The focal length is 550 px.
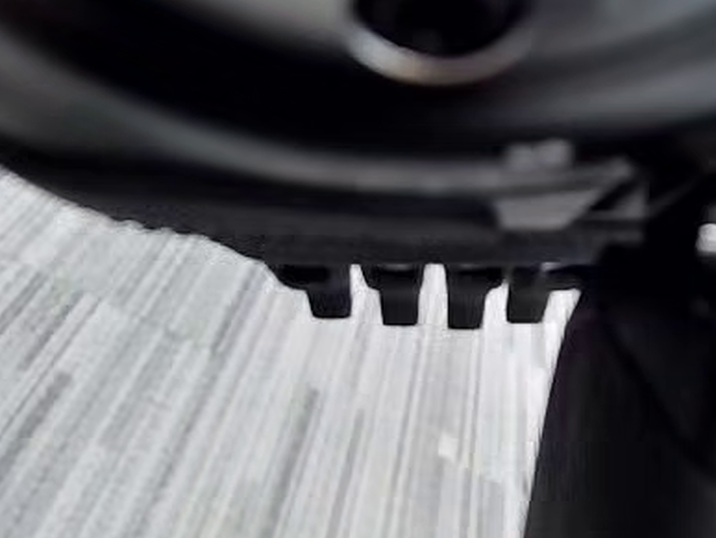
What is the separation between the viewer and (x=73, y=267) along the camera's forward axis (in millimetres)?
522

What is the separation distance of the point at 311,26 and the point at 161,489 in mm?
486

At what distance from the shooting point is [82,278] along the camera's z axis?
520 mm

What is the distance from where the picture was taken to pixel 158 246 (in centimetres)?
57.1

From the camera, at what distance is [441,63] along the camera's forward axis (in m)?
0.049

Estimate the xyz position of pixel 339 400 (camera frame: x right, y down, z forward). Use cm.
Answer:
(-2.1, 14.4, 58.4)

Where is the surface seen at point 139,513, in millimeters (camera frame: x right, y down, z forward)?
(-171, 195, 443)

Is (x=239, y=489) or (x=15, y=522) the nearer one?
(x=15, y=522)

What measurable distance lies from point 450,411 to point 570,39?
2.130ft

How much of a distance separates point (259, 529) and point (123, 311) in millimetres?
229

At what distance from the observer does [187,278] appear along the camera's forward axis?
1.868 feet

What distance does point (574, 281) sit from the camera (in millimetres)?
80

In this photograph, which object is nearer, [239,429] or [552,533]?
[552,533]

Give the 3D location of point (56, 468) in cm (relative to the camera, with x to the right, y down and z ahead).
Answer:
(-22.5, 15.3, 43.4)

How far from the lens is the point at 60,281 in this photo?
0.509m

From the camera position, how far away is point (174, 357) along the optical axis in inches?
20.56

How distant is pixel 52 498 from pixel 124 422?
7.2cm

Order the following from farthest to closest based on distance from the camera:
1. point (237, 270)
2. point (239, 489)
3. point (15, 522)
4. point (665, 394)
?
point (237, 270) > point (239, 489) > point (15, 522) > point (665, 394)

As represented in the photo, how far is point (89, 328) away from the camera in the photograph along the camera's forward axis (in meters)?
0.500

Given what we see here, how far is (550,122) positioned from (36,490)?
0.481 meters

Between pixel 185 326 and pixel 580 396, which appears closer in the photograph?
pixel 580 396

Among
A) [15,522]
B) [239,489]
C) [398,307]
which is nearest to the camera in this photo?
[398,307]

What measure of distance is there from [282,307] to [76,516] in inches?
10.39
